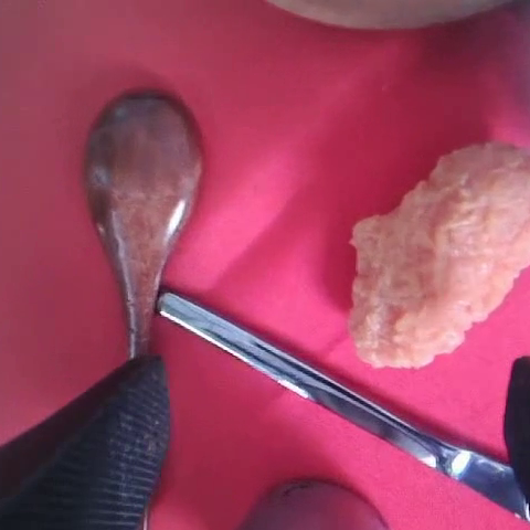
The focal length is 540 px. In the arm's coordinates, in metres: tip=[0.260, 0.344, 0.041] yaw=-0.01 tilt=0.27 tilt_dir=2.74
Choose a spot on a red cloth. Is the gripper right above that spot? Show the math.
Red cloth: pixel (324, 122)
Going straight down, the gripper lands at: (370, 335)
Gap right in the image ~ -0.021 m
Gap up in the image ~ 0.057 m
Image right, in the arm's axes = (cos(yaw), sin(yaw)) = (cos(-0.01), sin(-0.01)) = (1.000, -0.010)
Image up, in the arm's axes = (-sin(yaw), cos(yaw)) = (0.010, 1.000)
Move = gap right * image right + gap up * image up = -0.021 * (1.000, -0.010) + 0.057 * (0.010, 1.000) = (-0.020, 0.057) m
Goal = tip + move = (0.260, 0.344) + (-0.020, 0.057) = (0.240, 0.401) m
Length of the move = sqrt((-0.020)**2 + 0.057**2) = 0.060 m
Lined up (within 0.02 m)? 0.060 >= 0.02, so no
